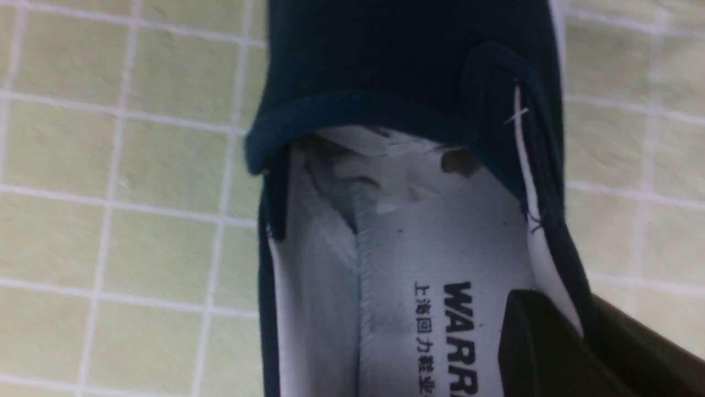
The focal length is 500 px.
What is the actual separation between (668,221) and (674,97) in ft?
0.200

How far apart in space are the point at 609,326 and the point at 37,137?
9.03 inches

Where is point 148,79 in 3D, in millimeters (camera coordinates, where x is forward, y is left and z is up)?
(223, 92, 56)

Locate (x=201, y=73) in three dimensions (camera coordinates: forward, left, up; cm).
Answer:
(22.5, 6.9, 5.9)

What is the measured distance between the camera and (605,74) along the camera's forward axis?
0.793ft

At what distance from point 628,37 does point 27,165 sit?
28.4 cm

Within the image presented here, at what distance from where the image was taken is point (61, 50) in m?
0.219

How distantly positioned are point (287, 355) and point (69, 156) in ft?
0.537

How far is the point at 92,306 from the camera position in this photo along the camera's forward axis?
0.717 feet

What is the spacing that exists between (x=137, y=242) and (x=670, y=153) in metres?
0.255

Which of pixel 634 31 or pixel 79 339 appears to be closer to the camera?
pixel 79 339

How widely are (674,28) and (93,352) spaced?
311mm

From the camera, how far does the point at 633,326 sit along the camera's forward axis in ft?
0.311

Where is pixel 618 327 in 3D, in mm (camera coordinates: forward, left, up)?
(94, -50, -23)

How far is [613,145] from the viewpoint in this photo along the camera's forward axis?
0.241m

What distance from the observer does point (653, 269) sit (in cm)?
24.1

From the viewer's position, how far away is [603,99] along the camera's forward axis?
0.792 ft

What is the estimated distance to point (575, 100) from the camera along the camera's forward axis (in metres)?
0.240

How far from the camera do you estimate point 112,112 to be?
221 mm
